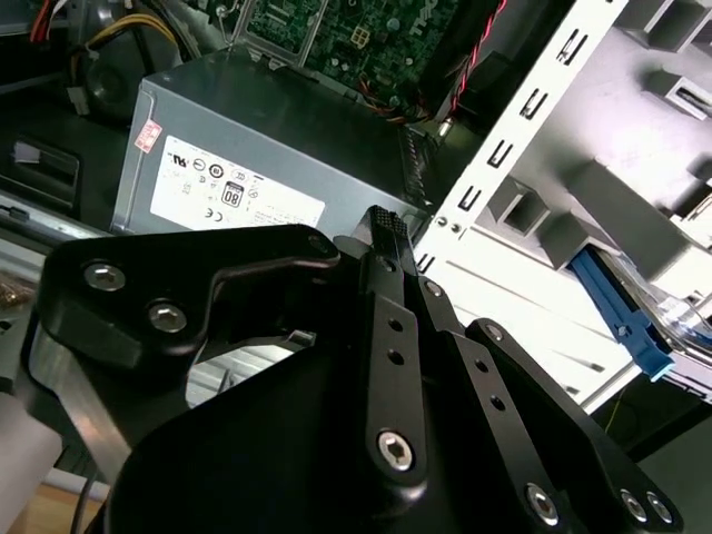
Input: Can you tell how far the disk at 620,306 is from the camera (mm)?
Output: 293 millimeters.
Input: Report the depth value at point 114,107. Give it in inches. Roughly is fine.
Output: 13 inches.
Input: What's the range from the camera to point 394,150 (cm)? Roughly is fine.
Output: 27 centimeters.
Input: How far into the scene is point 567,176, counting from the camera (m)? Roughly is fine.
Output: 0.35 meters.
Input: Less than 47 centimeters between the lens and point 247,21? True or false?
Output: True.
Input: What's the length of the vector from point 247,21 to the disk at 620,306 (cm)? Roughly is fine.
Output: 31 centimeters.
